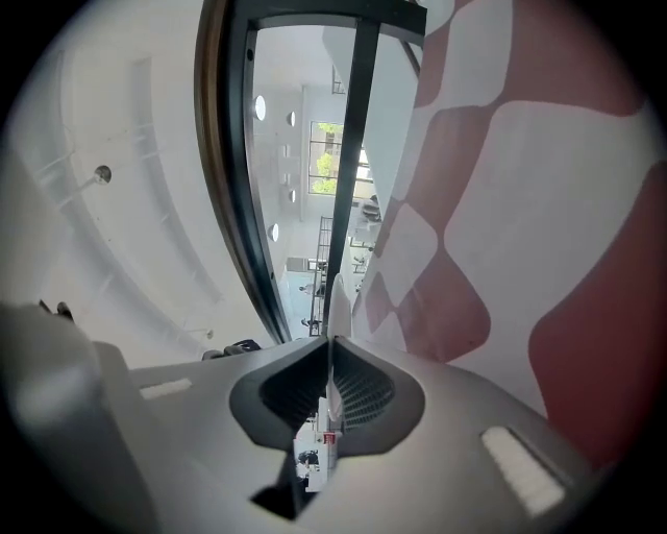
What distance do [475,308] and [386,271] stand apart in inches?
5.23

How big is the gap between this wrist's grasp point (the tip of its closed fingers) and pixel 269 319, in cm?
50.4

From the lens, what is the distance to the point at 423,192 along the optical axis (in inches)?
4.90

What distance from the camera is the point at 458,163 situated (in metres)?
0.081

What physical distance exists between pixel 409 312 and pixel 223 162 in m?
0.334

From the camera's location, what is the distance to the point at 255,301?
0.450m

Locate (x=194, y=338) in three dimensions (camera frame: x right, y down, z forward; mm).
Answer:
(-3009, 1610, 2558)

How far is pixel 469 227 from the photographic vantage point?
0.078m

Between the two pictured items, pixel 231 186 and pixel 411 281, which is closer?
pixel 411 281

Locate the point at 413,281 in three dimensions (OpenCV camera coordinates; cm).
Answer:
(7.4, 1.6, 14.0)

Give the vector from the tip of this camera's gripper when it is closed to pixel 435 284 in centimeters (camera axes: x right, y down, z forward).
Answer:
(8.4, -3.7, 0.2)

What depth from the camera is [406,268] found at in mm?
152

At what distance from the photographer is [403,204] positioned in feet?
0.528

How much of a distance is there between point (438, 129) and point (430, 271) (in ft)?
0.392

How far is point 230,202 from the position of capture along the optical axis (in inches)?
9.79

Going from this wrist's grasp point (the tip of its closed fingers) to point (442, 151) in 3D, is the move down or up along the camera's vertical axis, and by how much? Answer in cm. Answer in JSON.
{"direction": "up", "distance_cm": 14.1}

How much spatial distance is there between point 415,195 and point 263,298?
0.457m

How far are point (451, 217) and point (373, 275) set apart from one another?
16.3 centimetres

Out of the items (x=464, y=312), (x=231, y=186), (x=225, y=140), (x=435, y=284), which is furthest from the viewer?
(x=231, y=186)

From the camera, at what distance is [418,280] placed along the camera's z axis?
0.430 feet

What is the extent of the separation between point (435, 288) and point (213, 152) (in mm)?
342

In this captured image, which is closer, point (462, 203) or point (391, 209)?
point (462, 203)

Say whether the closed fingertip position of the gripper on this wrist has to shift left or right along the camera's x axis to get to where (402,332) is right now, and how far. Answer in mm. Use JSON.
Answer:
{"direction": "right", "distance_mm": 77}

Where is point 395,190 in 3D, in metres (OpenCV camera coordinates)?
(0.075, -0.090, 0.177)

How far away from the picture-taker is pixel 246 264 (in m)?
0.351

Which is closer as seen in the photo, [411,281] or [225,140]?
[411,281]

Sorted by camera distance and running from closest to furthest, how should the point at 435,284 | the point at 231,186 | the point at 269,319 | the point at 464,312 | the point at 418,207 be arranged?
1. the point at 464,312
2. the point at 435,284
3. the point at 418,207
4. the point at 231,186
5. the point at 269,319
